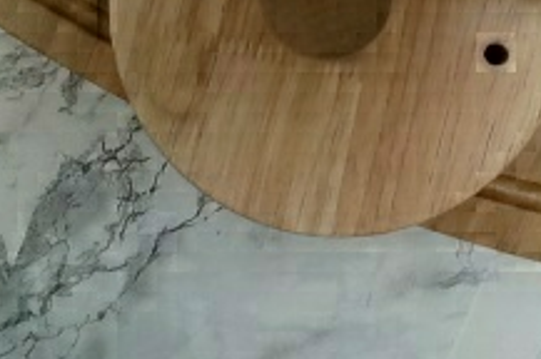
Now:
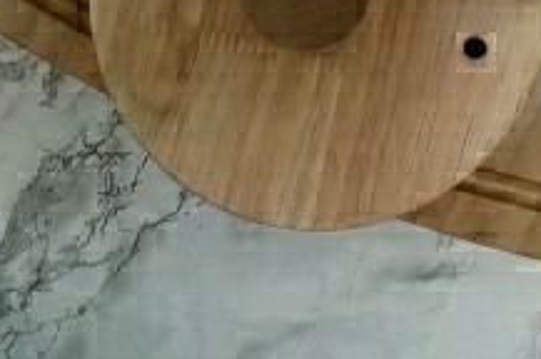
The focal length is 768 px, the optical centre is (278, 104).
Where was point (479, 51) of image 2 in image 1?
[501, 56]
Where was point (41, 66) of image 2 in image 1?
[60, 72]
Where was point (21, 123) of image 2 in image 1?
[40, 129]
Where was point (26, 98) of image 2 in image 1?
[45, 103]
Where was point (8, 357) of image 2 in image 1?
out of view
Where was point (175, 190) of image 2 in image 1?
[194, 196]
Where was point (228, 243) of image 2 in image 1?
[246, 248]
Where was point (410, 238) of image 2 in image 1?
[430, 245]
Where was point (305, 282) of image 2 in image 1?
[324, 289]
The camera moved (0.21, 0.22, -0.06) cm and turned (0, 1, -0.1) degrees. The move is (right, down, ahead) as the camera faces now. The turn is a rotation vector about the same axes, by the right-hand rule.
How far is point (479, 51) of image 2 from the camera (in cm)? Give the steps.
Match in image 1: (501, 56)
Lens distortion: small
Corrected for the turn = (501, 56) rotated by (0, -1, 0.1) degrees = (487, 57)
Disparity in x = 487 - 479 = 8 px, too small to triangulate
Depth by eye: about 21.9 cm
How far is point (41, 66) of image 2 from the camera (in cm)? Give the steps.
Match in image 1: (60, 72)
Lens distortion: small
Corrected for the turn = (60, 72) rotated by (0, -1, 0.1) degrees = (45, 71)
Disparity in y = 71 - 66 = 5 px, too small to triangulate
Depth by eye: about 28.9 cm
